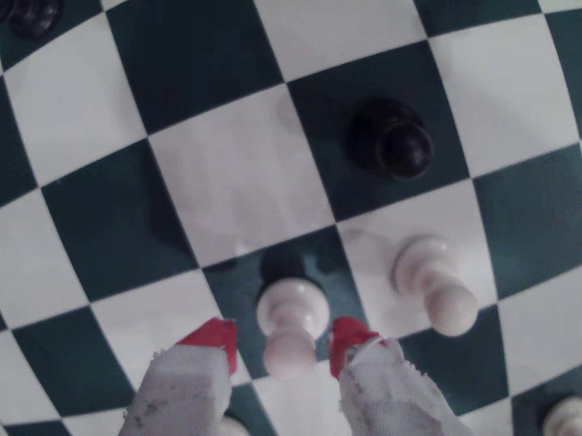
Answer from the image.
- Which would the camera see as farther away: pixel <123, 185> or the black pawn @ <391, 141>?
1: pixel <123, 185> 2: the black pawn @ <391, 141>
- 1: pixel <123, 185>
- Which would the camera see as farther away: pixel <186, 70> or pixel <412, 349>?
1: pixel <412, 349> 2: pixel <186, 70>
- 1: pixel <412, 349>
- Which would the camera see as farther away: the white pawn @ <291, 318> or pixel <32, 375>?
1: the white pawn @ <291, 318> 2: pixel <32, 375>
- 2: pixel <32, 375>
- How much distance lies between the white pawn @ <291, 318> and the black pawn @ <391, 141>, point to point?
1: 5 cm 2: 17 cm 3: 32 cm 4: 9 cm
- 1: 5 cm
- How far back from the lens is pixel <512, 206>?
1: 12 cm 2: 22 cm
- 1: 12 cm
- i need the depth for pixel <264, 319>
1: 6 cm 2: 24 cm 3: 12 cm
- 3: 12 cm
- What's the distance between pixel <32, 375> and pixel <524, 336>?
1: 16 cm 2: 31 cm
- 1: 16 cm
